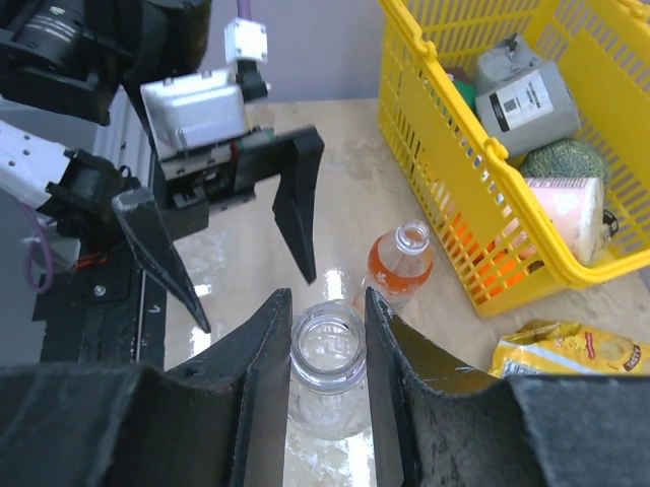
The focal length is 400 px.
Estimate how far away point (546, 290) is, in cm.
39.2
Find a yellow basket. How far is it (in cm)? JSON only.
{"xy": [463, 183], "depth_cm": 47.0}
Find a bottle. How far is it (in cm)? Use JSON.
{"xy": [400, 259], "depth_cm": 37.6}
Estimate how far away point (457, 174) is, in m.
0.478
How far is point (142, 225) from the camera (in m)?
0.234
